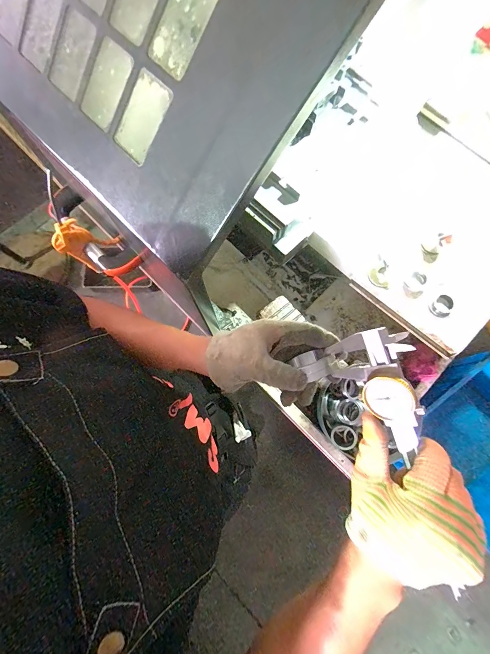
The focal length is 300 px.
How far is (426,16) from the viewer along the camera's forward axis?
774mm

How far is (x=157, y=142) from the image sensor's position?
1.102 ft

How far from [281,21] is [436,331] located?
59.1 centimetres

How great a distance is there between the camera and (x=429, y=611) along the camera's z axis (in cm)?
121.5

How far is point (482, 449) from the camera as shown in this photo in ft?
4.33

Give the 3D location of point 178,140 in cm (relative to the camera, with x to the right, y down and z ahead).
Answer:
(-7.2, -20.1, 32.5)

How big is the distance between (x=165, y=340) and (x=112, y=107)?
279 millimetres

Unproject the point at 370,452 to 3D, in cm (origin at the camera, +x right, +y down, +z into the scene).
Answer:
(10.7, 10.7, 25.7)

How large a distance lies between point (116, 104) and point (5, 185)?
1638 mm

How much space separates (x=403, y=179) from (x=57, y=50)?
66.6 centimetres

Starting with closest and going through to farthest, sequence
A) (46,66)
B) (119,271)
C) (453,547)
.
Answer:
1. (453,547)
2. (46,66)
3. (119,271)

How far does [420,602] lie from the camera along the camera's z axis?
122.7 centimetres

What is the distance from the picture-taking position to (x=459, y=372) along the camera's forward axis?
1.20m

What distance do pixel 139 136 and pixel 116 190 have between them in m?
0.07

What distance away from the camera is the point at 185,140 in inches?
12.70

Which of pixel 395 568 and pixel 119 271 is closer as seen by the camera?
pixel 395 568

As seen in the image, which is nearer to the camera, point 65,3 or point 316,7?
point 316,7

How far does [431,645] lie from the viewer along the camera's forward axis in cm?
118.1

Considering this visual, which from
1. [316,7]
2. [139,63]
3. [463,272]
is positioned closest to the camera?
[316,7]

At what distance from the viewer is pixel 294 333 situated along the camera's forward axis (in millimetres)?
298

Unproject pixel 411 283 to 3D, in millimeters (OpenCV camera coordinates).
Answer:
(361, -95, 654)

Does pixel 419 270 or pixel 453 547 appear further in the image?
pixel 419 270

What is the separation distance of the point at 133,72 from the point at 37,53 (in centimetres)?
15.9
